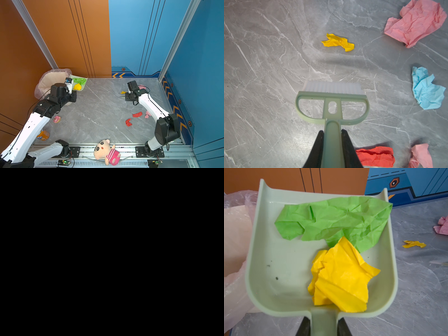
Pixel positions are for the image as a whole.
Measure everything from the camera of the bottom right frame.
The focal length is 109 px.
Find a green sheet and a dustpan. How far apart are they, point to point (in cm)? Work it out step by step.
Green sheet: pixel (357, 215), depth ~ 11.3 cm
Dustpan: pixel (279, 268), depth ~ 11.0 cm
Gap in the image plane ~ 9.4 cm
Depth gap = 11.3 - 11.0 = 0.3 cm
Straight-line distance = sqrt(gap in the image plane**2 + depth gap**2) = sqrt(9.4**2 + 0.3**2) = 9.4 cm
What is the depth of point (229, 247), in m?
0.350
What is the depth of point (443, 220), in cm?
47.8
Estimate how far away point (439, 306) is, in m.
0.348
